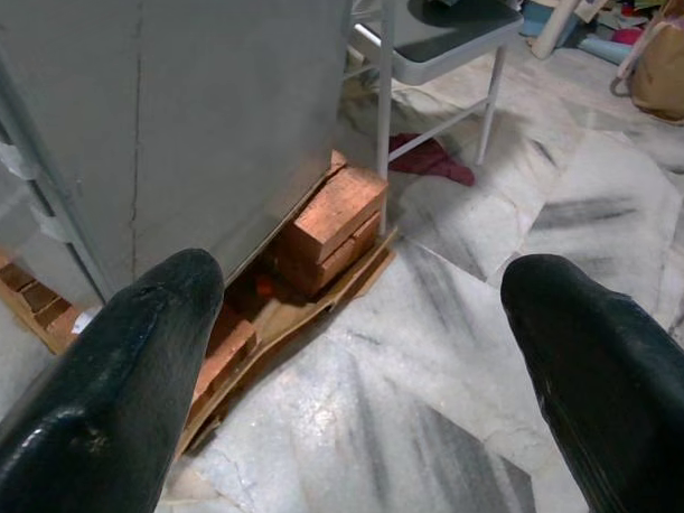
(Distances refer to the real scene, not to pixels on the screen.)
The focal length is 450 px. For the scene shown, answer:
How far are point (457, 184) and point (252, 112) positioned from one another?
0.775m

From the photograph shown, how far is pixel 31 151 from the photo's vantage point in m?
0.314

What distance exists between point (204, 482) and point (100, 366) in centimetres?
75.5

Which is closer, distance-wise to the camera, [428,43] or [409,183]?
[428,43]

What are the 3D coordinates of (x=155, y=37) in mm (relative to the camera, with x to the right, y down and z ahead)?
(-142, -166, 332)

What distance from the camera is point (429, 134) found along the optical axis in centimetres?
96.3

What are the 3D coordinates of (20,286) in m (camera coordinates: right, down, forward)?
(-0.497, 0.046, 0.678)

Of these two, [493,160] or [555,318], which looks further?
[493,160]

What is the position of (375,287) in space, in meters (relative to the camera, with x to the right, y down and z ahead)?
(0.071, 0.065, 0.952)

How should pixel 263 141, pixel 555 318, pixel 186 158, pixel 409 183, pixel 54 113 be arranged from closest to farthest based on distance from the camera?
pixel 555 318 → pixel 54 113 → pixel 186 158 → pixel 263 141 → pixel 409 183

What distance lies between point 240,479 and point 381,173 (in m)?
0.611

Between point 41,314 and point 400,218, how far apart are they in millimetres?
744

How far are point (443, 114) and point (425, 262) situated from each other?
0.560 metres

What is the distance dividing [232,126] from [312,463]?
55.9 centimetres

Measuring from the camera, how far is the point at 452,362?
0.879m

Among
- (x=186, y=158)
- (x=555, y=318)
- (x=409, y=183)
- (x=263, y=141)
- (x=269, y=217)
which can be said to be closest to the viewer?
(x=555, y=318)

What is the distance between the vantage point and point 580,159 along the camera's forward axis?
129.5cm

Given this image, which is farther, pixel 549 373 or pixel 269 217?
pixel 269 217

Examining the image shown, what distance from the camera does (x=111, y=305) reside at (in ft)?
0.231

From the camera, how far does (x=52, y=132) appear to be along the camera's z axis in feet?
0.997

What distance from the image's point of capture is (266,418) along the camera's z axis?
77.5 cm

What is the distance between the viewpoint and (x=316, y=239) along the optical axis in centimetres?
76.2

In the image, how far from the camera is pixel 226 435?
0.749m
